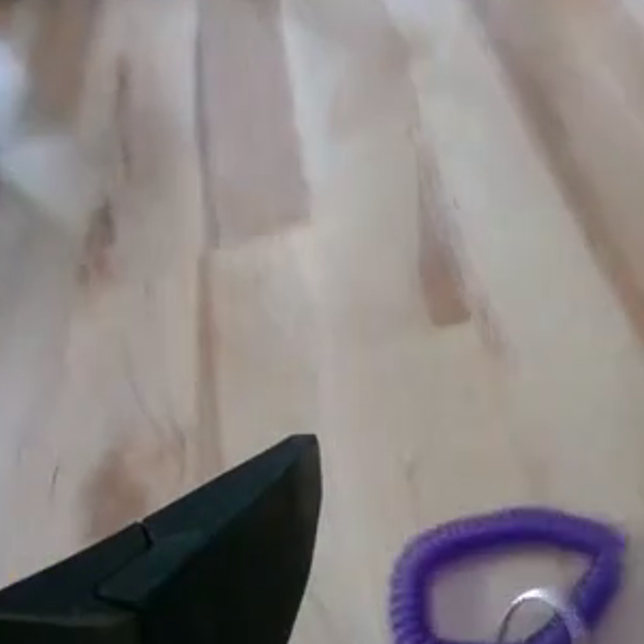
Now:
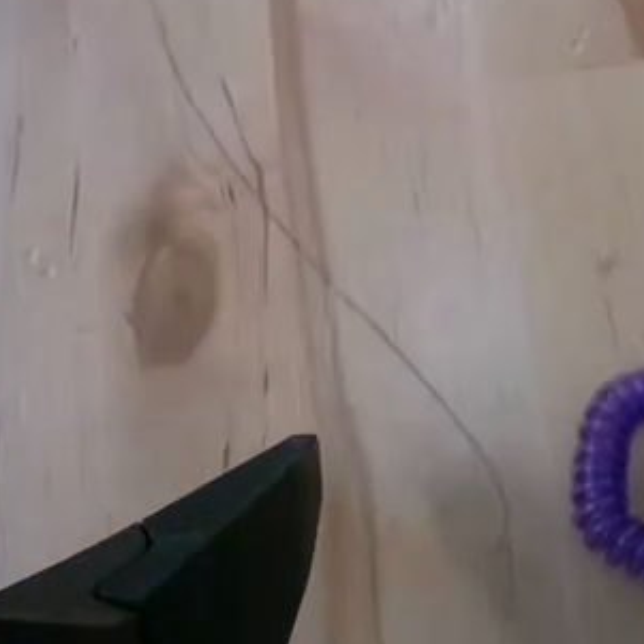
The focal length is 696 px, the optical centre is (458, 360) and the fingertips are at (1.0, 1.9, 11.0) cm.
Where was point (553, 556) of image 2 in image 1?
out of view
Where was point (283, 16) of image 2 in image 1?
[205, 337]
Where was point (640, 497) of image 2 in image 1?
[443, 623]
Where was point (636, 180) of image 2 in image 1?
[434, 407]
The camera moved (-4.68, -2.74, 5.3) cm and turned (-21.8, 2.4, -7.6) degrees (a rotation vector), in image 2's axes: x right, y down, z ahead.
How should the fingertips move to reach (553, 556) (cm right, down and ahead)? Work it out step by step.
Match in image 1: out of view, so can't triangulate
Estimated depth ≈ 11.9 cm
Right of the camera = (x − centre x) × depth ÷ focal length = (553 − 458) × 11.9 ÷ 696 = 1.6 cm
Down from the camera = (y − centre y) × depth ÷ focal length = (556 − 360) × 11.9 ÷ 696 = 3.4 cm
From the fingertips = (right, down, depth) − fingertips = (1.6, 3.4, 11.9) − (1.0, 1.9, 11.0) = (0.6, 1.5, 0.9) cm
Between the fingers? maybe
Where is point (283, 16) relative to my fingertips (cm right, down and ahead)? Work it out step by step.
Match in image 1: (205, 337)
Lens distortion: small
Without the rotation = (205, 337) rotated by (21.8, -2.4, 7.6) degrees = (168, 11)
Shift in x = 168 − 283 = -115 px
Pixels from centre = 168 − 458 = -290 px
Depth = (focal length × move right − pixels from centre × move ahead) ÷ shift = (696 × (-4.68) − (-290) × 5.3) ÷ (-115) = (-3257.28 − (-1537)) ÷ (-115) = -1720.28 ÷ (-115) = 15.0 cm
Right of the camera = (x − centre x) × depth ÷ focal length = (283 − 458) × 15.0 ÷ 696 = -3.8 cm
Down from the camera = (y − centre y) × depth ÷ focal length = (16 − 360) × 15.0 ÷ 696 = -7.4 cm
From the fingertips = (right, down, depth) − fingertips = (-3.8, -7.4, 15.0) − (1.0, 1.9, 11.0) = (-4.8, -9.3, 4.0) cm
Between the fingers? no
